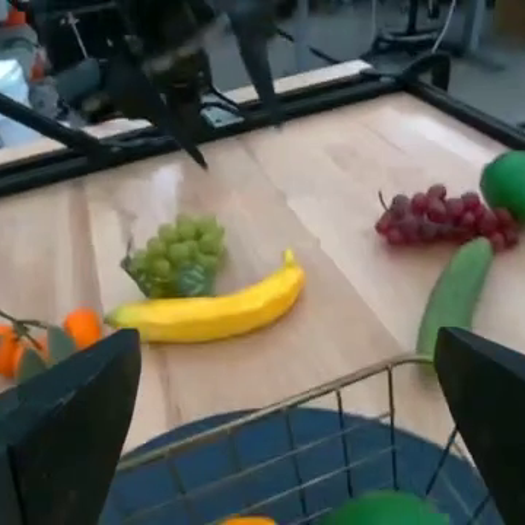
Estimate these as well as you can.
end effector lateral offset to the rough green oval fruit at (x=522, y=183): right: 26.2 cm
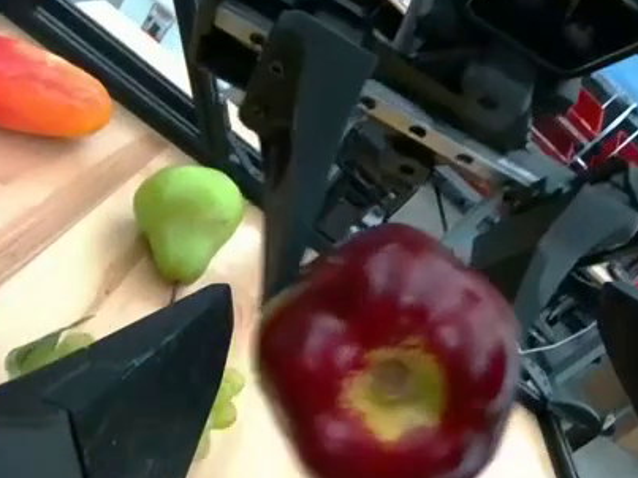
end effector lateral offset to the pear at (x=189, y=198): left: 13.2 cm
